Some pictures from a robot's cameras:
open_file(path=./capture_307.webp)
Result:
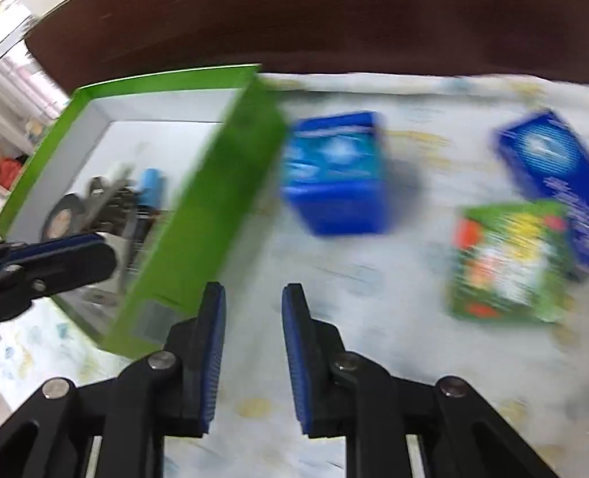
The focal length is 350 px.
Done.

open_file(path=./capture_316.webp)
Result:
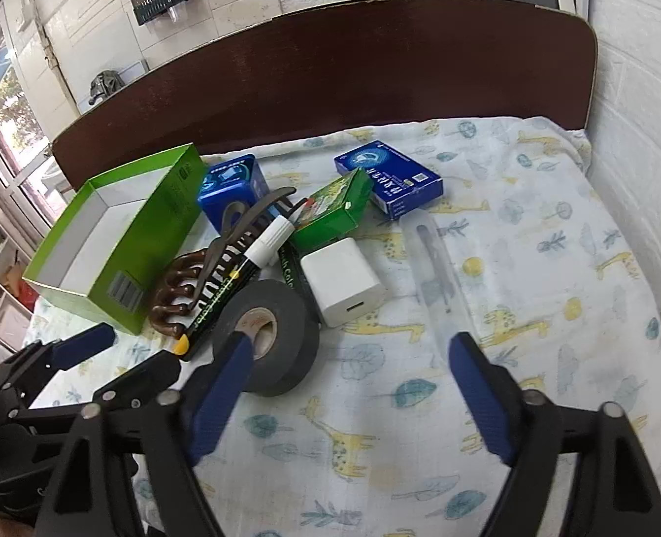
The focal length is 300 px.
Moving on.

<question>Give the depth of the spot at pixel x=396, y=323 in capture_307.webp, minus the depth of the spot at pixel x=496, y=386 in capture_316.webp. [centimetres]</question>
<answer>10.9 cm</answer>
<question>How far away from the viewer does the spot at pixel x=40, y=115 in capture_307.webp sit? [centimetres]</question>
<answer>166.2 cm</answer>
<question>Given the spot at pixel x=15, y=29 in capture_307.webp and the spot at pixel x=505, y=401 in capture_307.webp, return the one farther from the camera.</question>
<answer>The spot at pixel x=15, y=29 in capture_307.webp</answer>
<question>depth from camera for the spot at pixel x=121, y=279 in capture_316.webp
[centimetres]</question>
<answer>21.4 cm</answer>
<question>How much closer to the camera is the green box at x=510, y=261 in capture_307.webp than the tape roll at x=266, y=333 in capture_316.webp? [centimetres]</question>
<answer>4.0 cm</answer>
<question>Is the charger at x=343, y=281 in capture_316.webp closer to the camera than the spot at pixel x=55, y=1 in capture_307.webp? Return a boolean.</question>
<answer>True</answer>
